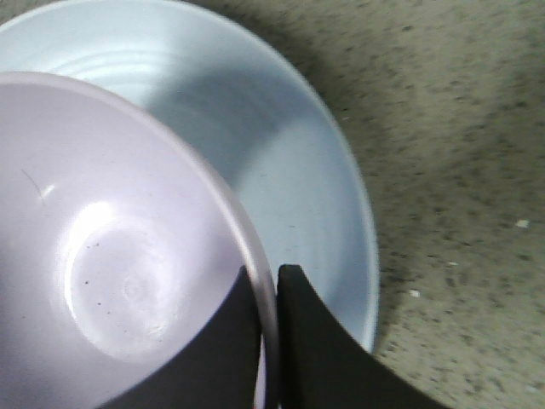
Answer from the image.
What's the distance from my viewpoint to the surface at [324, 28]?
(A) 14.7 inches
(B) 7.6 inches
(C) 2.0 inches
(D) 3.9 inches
(B)
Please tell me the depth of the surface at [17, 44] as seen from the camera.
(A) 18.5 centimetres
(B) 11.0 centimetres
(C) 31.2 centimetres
(A)
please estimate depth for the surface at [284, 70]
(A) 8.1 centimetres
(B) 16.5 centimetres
(B)
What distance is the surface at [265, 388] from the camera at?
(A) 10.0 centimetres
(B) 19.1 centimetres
(A)
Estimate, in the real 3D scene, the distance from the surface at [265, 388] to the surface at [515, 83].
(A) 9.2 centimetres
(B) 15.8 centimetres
(B)
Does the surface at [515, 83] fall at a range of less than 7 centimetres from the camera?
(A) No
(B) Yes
(A)
